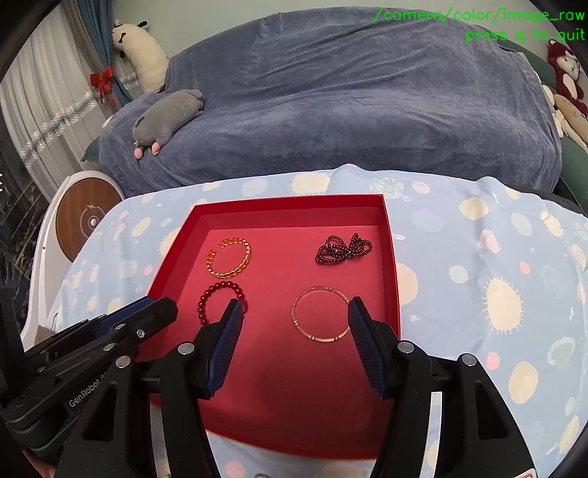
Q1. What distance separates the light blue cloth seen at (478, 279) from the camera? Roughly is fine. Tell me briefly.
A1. Around 18 centimeters.

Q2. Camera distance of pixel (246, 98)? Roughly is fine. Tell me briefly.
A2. The camera is 97 centimeters from pixel (246, 98).

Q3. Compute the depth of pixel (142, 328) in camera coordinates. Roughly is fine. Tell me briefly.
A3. Roughly 11 centimeters from the viewpoint.

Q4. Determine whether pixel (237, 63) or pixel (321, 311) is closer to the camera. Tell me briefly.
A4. Pixel (321, 311) is nearer the lens.

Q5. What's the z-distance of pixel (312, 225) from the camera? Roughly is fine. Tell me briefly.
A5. I'd estimate 28 centimeters.

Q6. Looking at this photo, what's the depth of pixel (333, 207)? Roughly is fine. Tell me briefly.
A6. Roughly 25 centimeters.

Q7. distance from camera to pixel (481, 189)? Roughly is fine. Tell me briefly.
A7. Pixel (481, 189) sits about 26 centimeters away.

